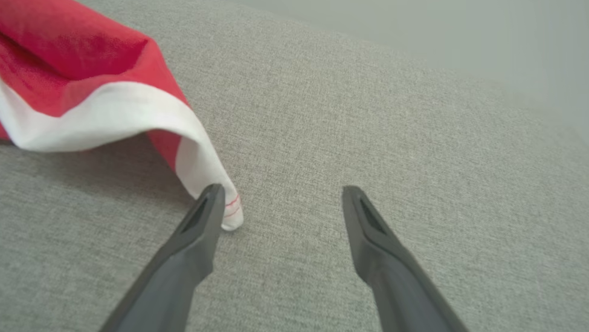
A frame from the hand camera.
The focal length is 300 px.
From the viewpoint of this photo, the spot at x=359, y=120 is 0.210m away.
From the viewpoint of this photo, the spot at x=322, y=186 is 0.163m away.
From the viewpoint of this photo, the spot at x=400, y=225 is 0.161m away.
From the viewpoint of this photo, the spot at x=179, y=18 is 0.246m away.
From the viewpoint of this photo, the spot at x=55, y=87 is 0.125m away.
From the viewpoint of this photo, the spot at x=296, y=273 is 0.130m away.
